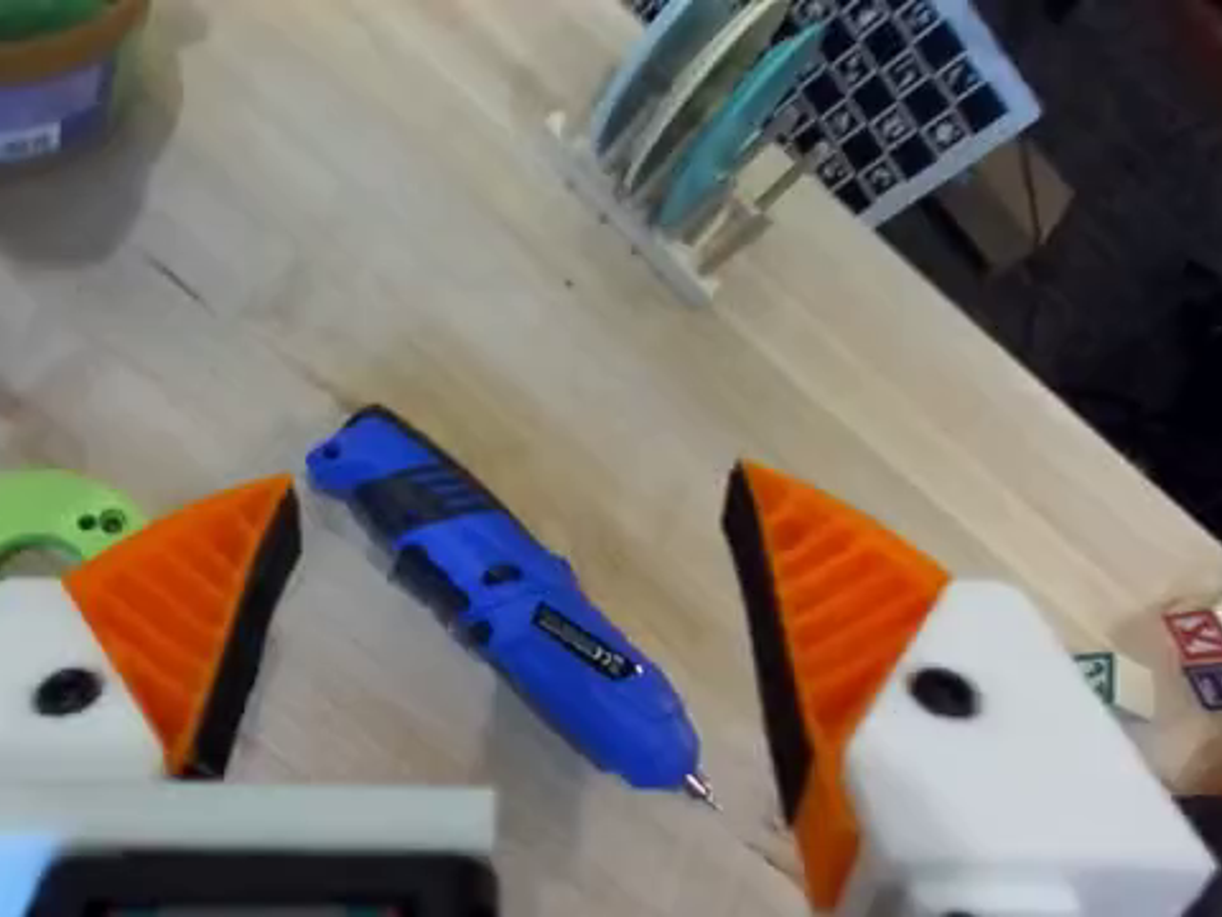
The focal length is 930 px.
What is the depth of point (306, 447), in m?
0.401
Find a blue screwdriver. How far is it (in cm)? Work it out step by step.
Pixel: (507, 599)
Endpoints: (479, 657), (568, 563)
Size in the image = √((568 - 479)² + (657 - 563)²) = 129 px
True size ≈ 5.4 cm
Distance from the camera = focal length × true size / size in the image = 930 × 5.4 / 129 = 38.9 cm
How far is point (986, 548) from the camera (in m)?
0.535
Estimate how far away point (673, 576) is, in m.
0.451
